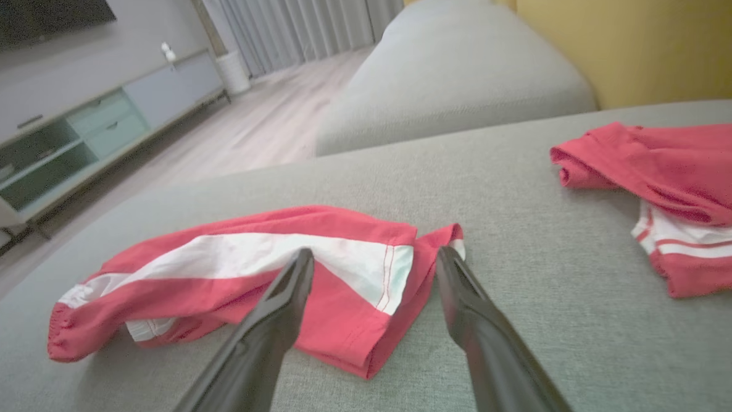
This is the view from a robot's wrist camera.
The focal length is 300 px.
Q1. What is the distance between the camera and the garment at (x=253, y=276) in inches?
A1. 8.2 inches

Q2. Does the camera see the surface at (x=318, y=100) at a greater distance than the surface at (x=605, y=156)? Write 1 for yes and 0 for no.
A2. 1

Q3. I wonder if the surface at (x=297, y=243) is further away from the camera than the low cabinet at (x=86, y=134). Write 1 for yes and 0 for no.
A3. 0

Q4. Need the farther of the surface at (x=511, y=94) and the surface at (x=66, y=49) from the camera.
A4. the surface at (x=66, y=49)

